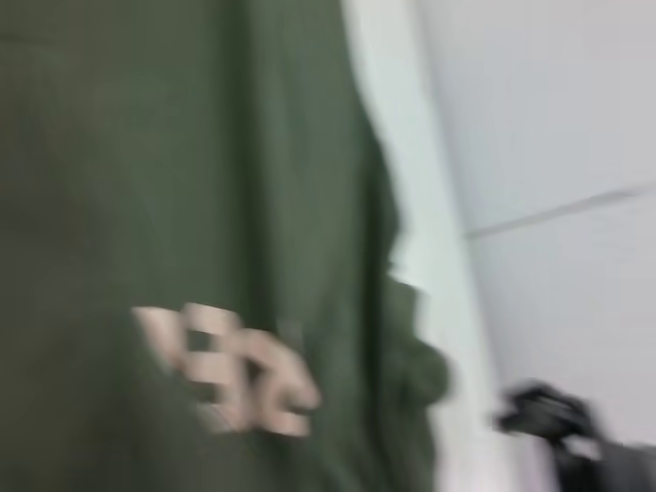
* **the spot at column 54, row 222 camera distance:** 19.1 cm
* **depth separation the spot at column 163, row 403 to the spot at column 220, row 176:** 7.7 cm
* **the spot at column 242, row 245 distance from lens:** 28.8 cm
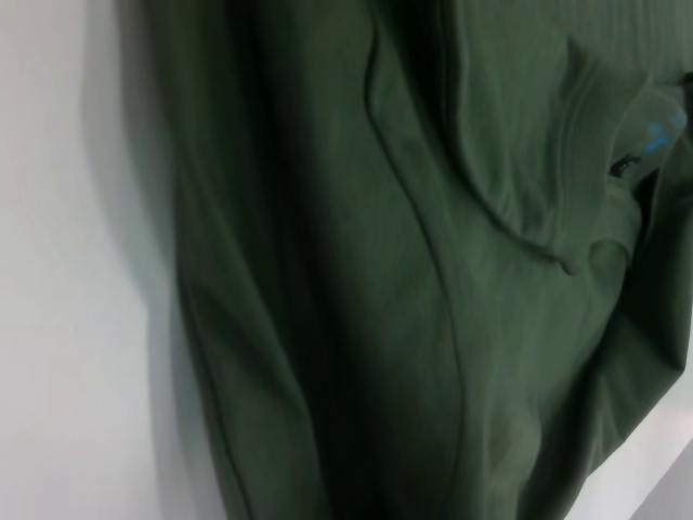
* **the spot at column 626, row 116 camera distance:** 26.2 cm
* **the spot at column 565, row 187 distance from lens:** 23.5 cm
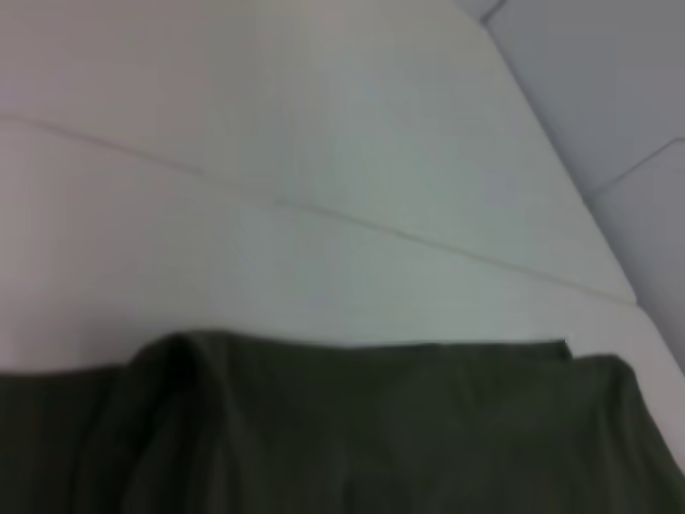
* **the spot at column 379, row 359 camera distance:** 42.0 cm
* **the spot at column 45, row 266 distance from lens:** 29.7 cm
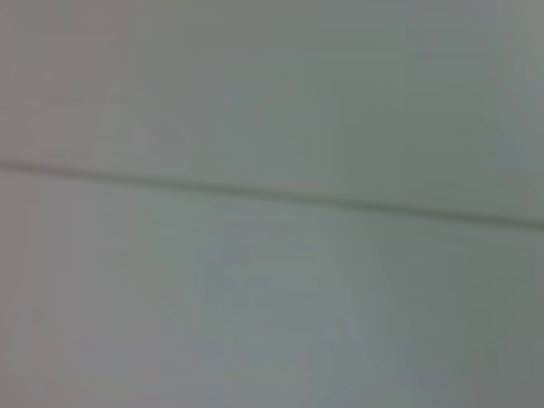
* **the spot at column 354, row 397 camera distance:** 28.4 cm
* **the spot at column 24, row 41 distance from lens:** 32.9 cm
